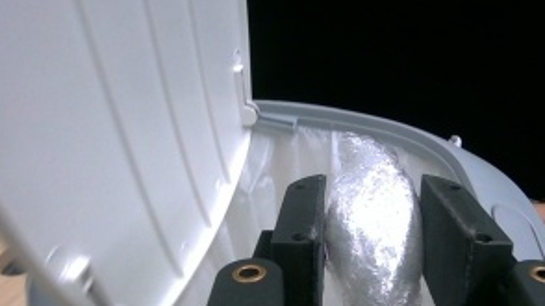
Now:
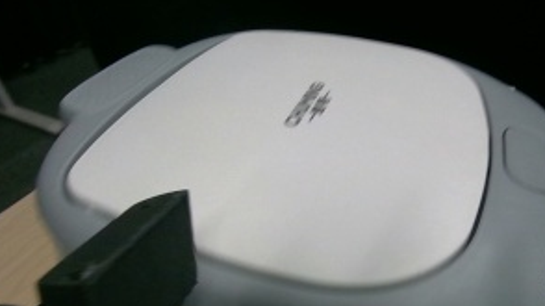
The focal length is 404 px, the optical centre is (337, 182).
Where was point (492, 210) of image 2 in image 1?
hidden
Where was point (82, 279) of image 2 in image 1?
on the gripper
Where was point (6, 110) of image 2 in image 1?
out of view
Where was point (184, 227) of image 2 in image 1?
on the gripper
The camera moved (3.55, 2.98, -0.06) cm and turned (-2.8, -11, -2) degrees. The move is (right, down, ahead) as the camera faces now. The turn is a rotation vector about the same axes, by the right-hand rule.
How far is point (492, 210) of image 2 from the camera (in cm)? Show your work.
In image 1: hidden, so can't triangulate
Estimated depth ≈ 13.8 cm
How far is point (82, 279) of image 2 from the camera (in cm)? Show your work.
In image 1: it moves with the camera, so can't triangulate
Estimated depth ≈ 5.9 cm
